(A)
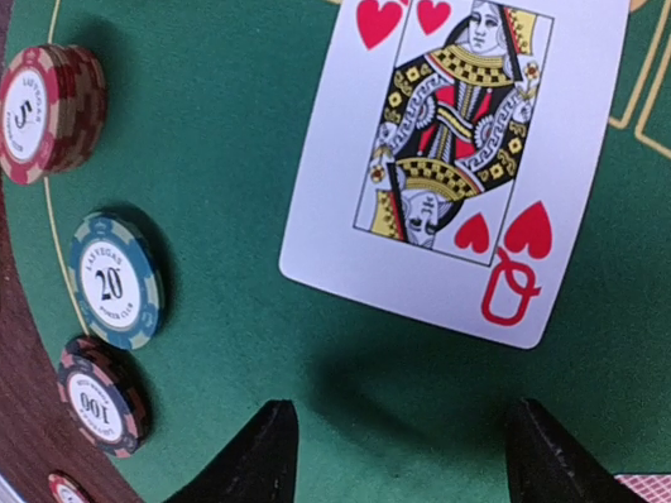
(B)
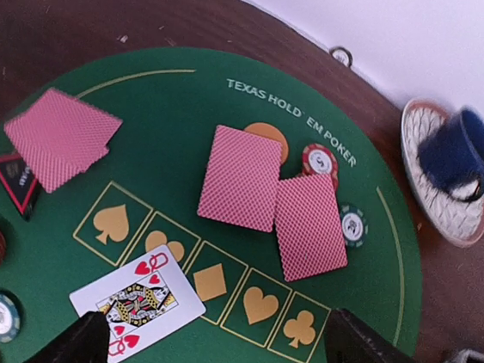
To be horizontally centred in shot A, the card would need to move left.
